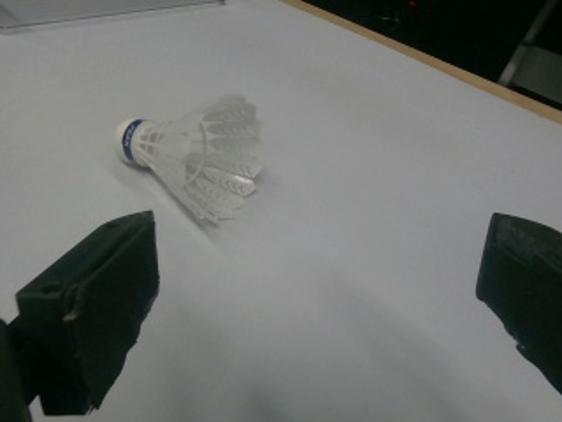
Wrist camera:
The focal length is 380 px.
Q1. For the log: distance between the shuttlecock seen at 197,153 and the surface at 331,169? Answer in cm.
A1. Best guess: 10 centimetres.

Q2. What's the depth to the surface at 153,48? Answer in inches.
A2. The depth is 13 inches.

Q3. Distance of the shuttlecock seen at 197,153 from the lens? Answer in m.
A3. The camera is 0.17 metres from the shuttlecock seen at 197,153.

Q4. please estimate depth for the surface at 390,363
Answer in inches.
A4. 6 inches from the camera.

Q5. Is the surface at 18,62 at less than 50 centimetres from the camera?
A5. yes

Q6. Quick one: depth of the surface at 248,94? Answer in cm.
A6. Around 30 centimetres.

